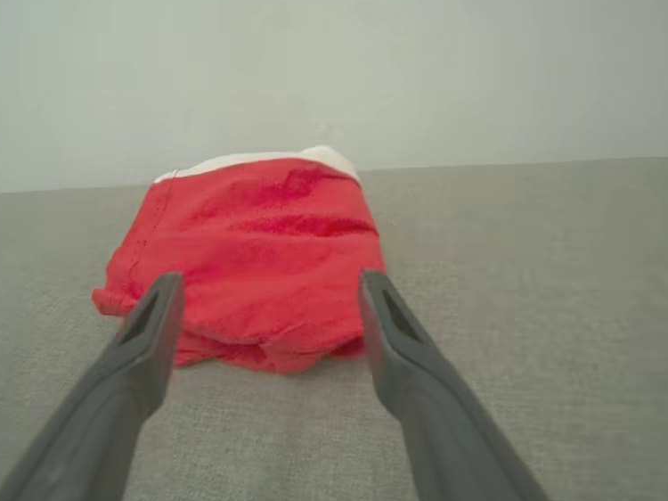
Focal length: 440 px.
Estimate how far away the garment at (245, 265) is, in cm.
25.4
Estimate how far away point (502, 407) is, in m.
0.19
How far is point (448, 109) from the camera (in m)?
0.54
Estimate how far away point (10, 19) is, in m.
0.61
